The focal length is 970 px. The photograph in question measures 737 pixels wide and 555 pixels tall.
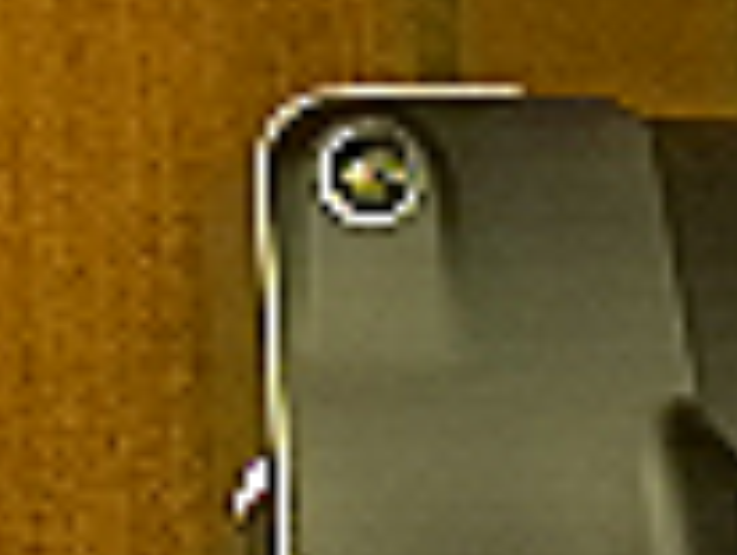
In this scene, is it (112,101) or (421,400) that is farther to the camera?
(112,101)

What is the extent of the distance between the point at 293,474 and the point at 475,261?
14.6cm

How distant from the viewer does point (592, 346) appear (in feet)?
1.644

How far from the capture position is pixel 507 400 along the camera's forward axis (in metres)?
0.487

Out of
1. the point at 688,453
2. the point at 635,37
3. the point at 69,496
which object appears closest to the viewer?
the point at 688,453

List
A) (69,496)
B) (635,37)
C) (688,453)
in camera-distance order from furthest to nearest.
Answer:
1. (635,37)
2. (69,496)
3. (688,453)

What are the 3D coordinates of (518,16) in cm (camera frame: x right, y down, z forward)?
(13.9, -23.9, 89.9)

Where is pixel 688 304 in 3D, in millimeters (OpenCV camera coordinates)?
(188, 15, 549)

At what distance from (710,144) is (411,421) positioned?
296 mm

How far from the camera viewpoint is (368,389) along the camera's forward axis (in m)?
0.483

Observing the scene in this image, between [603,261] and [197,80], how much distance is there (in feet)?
1.396

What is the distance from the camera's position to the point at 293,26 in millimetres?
850

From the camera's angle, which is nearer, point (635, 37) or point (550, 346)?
point (550, 346)

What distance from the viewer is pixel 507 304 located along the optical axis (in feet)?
1.663

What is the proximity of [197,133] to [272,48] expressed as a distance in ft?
0.321

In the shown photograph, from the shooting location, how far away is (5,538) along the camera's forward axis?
2.376 feet

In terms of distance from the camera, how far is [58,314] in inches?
30.10

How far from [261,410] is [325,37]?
17.77 inches

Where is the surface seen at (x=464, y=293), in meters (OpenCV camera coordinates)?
(0.051, 0.008, 0.507)

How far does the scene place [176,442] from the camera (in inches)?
29.80

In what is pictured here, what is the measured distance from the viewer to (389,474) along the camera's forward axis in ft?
1.530

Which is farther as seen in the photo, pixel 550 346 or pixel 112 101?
pixel 112 101

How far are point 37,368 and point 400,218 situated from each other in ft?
1.202
